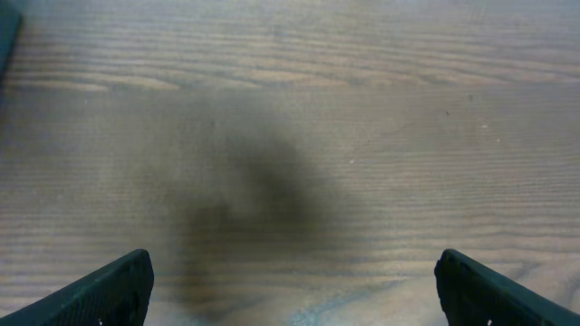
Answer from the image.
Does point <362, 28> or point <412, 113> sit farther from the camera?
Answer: point <362, 28>
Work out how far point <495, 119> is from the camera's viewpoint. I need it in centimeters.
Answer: about 29.2 cm
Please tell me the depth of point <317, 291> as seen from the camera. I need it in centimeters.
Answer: about 20.8 cm
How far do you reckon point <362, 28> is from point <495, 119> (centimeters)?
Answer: about 16.8 cm
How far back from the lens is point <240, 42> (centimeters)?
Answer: about 30.2 cm
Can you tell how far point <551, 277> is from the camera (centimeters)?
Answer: about 22.8 cm
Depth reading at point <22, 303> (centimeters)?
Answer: about 18.7 cm
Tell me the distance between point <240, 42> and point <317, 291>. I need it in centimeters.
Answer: about 24.5 cm
